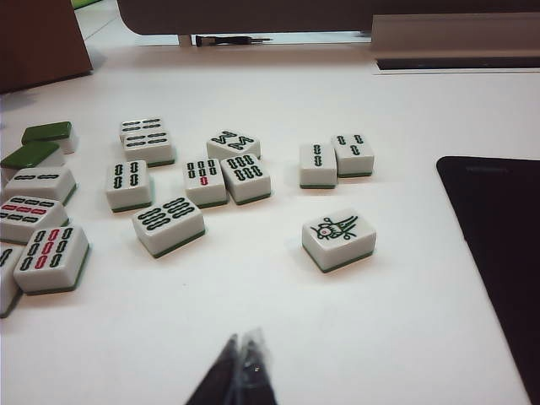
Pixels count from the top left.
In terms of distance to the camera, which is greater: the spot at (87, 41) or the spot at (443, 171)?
the spot at (87, 41)

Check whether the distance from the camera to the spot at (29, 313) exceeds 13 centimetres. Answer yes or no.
yes

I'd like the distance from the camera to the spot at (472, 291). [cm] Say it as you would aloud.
twenty-five centimetres

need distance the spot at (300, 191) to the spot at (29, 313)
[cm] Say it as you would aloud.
twenty-two centimetres

